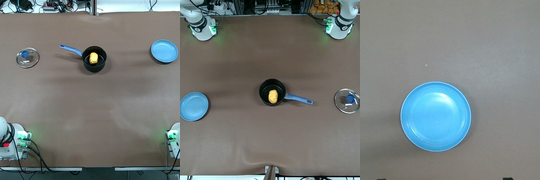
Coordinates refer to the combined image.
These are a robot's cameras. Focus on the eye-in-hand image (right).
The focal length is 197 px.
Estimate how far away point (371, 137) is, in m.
0.57
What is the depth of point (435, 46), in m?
0.55
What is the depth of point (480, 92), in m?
0.56
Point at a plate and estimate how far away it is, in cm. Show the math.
Location: (435, 116)
Edges: (400, 116), (471, 116)
Size in the image = 471 - 400 = 71 px
Actual size ~ 19.9 cm
Depth = focal length * actual size / size in the image = 197 * 19.9 / 71 = 55.2 cm
